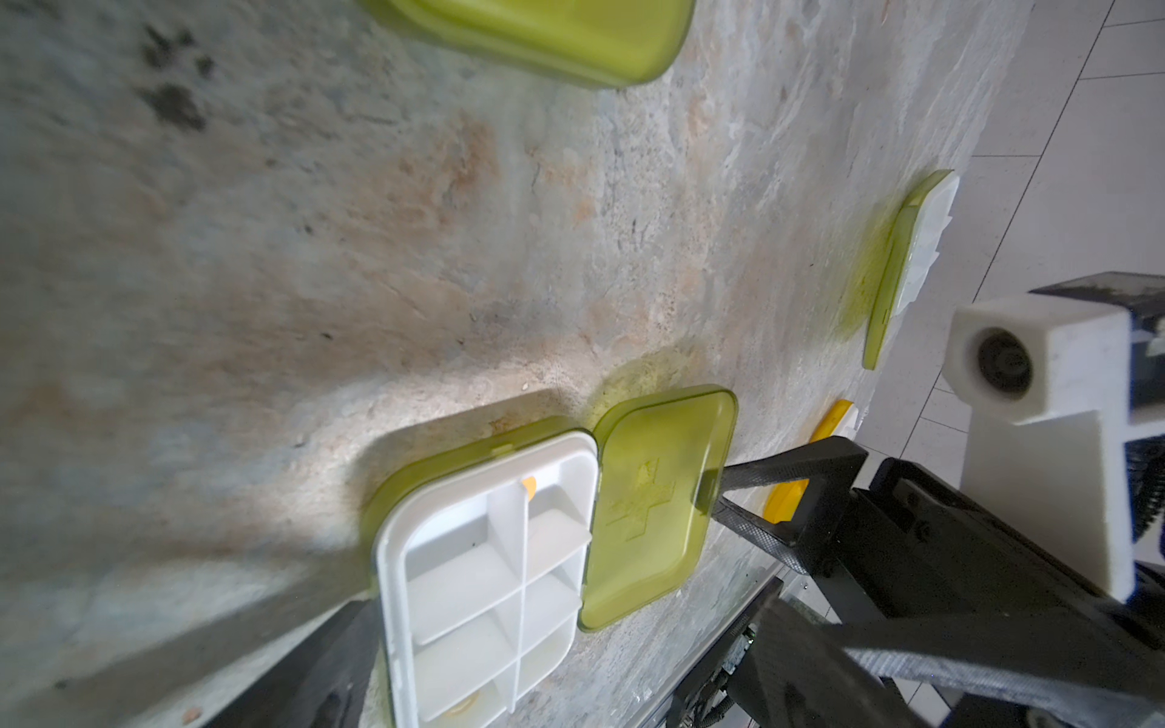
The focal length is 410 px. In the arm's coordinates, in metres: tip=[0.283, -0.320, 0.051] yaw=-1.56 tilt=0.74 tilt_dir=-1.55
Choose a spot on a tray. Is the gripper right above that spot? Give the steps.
Tray: pixel (479, 566)
Spot straight below the gripper: (512, 554)
Offset right in the picture: about -0.007 m
Offset up in the picture: about -0.005 m
Picture right, in the arm's axes = (cos(yaw), sin(yaw)) = (cos(-1.56), sin(-1.56)) = (0.011, -1.000)
Picture up, in the arm's axes = (-sin(yaw), cos(yaw)) = (1.000, 0.011)
Move = offset right * picture right + offset up * picture up = -0.007 * (0.011, -1.000) + (-0.005) * (1.000, 0.011) = (-0.005, 0.007) m
Target = tip + move = (0.283, -0.320) + (-0.005, 0.007) = (0.278, -0.313) m
Length of the move = sqrt((-0.005)^2 + 0.007^2) = 0.009 m
Lined up (within 0.02 m)? 0.009 < 0.02, so yes
